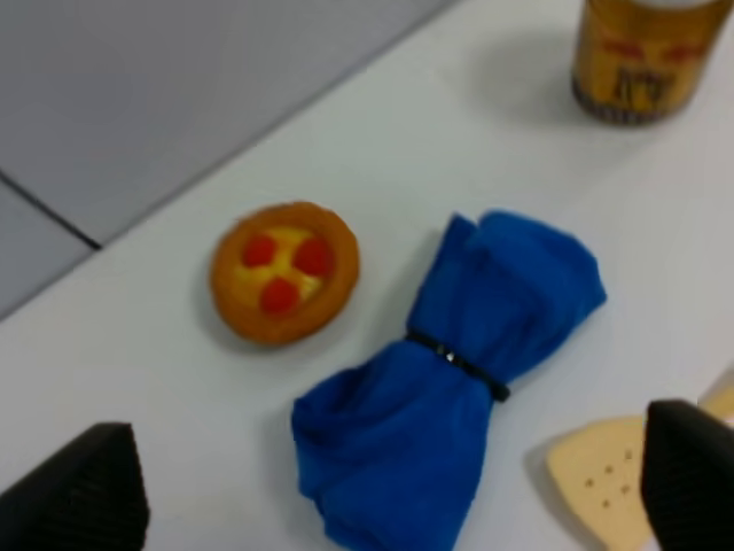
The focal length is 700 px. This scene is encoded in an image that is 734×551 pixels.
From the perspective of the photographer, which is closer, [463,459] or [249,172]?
[463,459]

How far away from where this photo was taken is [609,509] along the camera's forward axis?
266 millimetres

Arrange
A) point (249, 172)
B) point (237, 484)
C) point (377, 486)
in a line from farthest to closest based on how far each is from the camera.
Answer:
point (249, 172) > point (237, 484) > point (377, 486)

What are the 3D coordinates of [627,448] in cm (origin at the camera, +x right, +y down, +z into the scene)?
(10.2, 6.9, 27.4)

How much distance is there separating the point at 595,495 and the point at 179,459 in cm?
17.4

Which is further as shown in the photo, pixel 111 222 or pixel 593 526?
pixel 111 222

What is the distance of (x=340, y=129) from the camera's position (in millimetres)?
382

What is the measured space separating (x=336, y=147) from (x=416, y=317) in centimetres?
12.6

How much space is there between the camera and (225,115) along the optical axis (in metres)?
0.372

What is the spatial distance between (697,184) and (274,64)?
0.218 meters

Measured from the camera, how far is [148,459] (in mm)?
311

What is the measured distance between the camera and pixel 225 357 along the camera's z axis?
0.327 meters

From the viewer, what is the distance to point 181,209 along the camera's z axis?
371mm

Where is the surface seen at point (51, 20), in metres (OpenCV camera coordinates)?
(-0.124, -0.099, 0.277)

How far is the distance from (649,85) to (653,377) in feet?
0.442

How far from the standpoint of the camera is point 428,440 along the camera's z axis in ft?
0.805

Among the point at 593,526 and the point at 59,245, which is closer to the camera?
the point at 593,526

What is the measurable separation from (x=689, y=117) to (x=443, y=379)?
19.6 centimetres

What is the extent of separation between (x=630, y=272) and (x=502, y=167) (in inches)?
3.23

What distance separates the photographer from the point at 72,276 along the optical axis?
363mm

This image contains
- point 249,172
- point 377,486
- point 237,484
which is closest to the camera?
point 377,486

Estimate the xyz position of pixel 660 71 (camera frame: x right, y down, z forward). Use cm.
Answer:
(13.3, -9.0, 31.9)

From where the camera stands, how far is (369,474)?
0.797 ft
